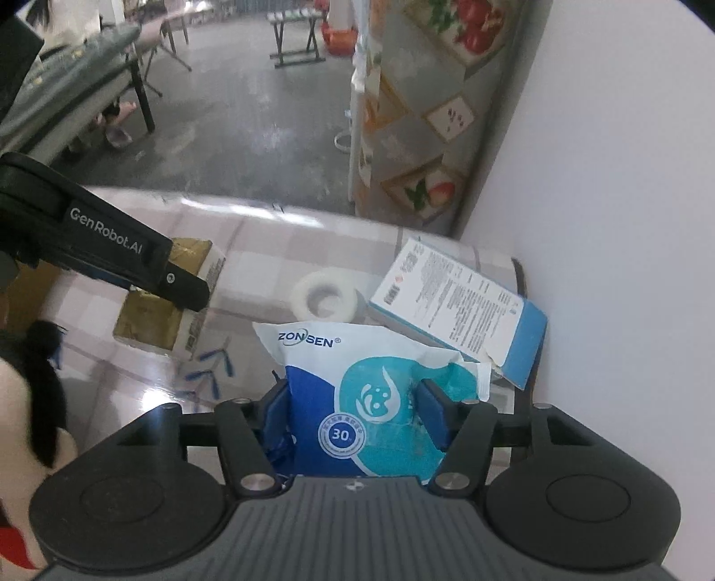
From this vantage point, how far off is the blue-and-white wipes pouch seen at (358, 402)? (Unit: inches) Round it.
5 inches
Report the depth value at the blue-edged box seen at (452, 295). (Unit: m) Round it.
0.24 meters
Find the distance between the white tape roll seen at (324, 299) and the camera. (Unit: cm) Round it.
26 centimeters
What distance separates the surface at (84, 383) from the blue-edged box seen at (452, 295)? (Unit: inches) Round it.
12 inches
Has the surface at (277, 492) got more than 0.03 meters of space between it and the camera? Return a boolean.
True
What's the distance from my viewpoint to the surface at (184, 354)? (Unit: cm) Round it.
17 centimeters
